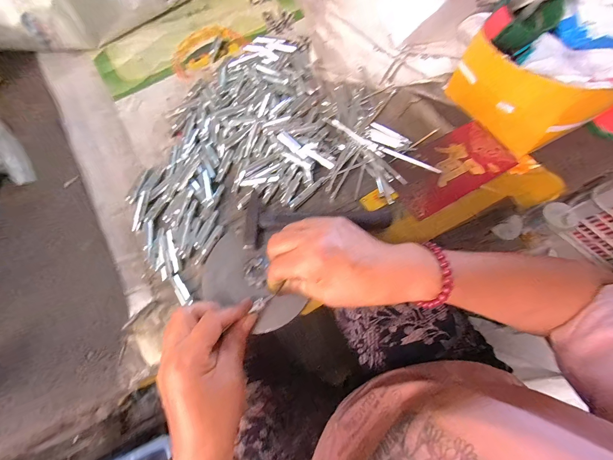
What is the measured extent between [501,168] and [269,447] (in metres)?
0.48

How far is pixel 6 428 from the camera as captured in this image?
0.899 ft

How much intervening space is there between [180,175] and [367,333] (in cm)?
36.6

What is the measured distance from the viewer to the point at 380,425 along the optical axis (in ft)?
1.07

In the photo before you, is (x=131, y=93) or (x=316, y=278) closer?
(x=316, y=278)

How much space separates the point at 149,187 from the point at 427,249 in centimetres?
35.3

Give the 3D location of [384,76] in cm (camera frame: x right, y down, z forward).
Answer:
(12.6, -24.8, 43.5)

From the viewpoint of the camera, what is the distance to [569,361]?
0.24 metres

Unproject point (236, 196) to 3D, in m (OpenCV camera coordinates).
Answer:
(-0.093, -0.045, 0.362)

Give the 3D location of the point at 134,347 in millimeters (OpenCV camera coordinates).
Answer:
(-189, 129, 295)

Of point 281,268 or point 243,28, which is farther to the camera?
point 243,28

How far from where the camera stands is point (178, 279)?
0.31 metres

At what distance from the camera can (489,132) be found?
1.245 ft

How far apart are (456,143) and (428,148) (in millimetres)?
40

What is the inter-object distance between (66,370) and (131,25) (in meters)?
0.56

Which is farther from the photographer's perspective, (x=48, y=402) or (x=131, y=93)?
(x=131, y=93)

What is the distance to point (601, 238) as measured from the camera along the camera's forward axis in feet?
2.77

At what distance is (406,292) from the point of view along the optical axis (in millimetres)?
239

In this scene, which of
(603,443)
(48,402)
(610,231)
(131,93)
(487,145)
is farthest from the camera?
(610,231)

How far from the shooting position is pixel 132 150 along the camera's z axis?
1.317 feet

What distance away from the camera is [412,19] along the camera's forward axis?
17.03 inches

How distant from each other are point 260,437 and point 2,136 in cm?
57.9

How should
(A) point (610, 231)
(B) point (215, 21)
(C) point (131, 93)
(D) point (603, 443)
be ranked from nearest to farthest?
(D) point (603, 443), (C) point (131, 93), (B) point (215, 21), (A) point (610, 231)
